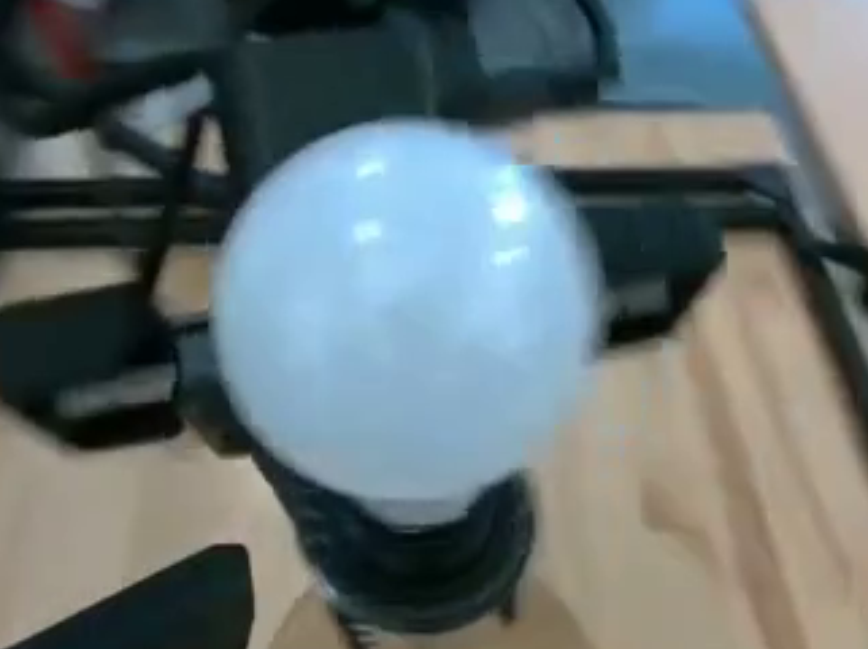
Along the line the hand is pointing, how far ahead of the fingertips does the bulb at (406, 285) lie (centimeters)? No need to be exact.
2cm.
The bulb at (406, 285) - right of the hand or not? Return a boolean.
False
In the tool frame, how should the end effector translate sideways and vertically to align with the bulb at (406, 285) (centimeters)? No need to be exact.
Left: 2cm, then up: 3cm.
